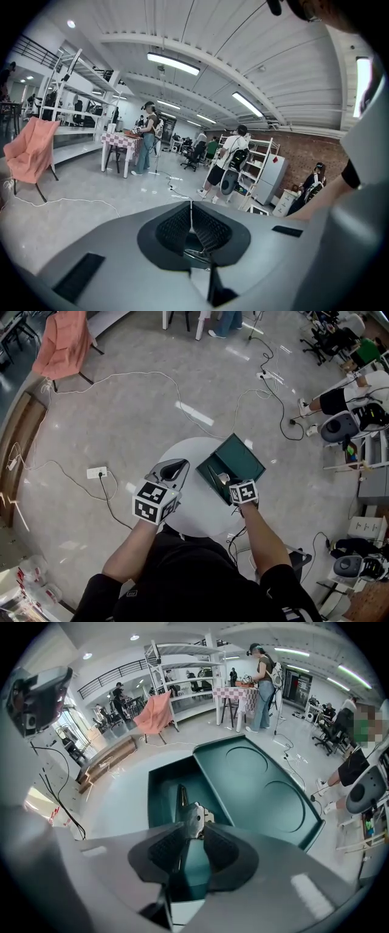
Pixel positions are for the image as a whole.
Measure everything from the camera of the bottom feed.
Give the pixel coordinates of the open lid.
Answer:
(261, 786)

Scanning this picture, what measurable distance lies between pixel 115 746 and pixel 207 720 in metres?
2.292

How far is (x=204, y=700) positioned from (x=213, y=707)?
92.8 cm

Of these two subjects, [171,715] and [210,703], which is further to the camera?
[210,703]

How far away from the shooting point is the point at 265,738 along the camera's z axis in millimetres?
1341

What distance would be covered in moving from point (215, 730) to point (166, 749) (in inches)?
40.30

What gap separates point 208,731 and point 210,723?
39.5 centimetres

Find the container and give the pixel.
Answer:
(160, 803)

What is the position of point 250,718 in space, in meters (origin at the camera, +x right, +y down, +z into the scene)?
(1.462, -1.553, 1.917)

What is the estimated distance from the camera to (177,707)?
254.4 centimetres

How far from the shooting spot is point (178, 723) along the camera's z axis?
2226 mm

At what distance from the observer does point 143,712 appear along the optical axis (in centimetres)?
149.1

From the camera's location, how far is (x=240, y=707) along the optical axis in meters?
1.140

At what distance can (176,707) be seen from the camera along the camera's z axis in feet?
8.252

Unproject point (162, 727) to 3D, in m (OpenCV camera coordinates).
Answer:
(-0.610, -0.969, 1.576)

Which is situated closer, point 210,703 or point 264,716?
point 264,716

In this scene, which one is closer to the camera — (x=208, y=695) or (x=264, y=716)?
(x=264, y=716)

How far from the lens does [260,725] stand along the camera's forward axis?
1.571 metres

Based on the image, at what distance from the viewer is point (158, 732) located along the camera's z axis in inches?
62.03
